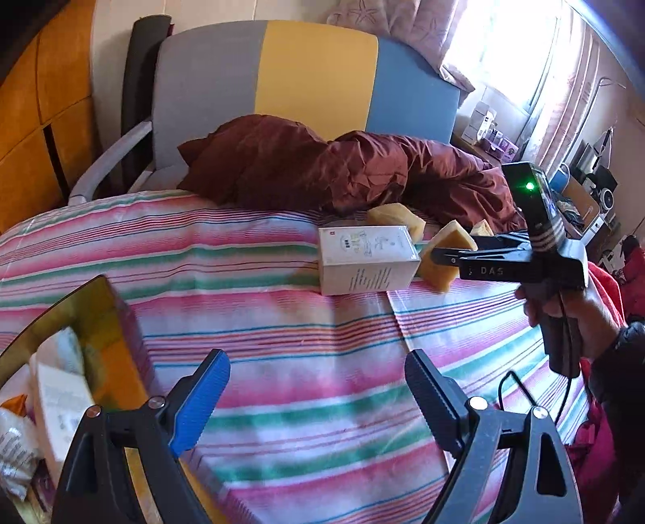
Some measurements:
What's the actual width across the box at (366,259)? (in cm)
6.7
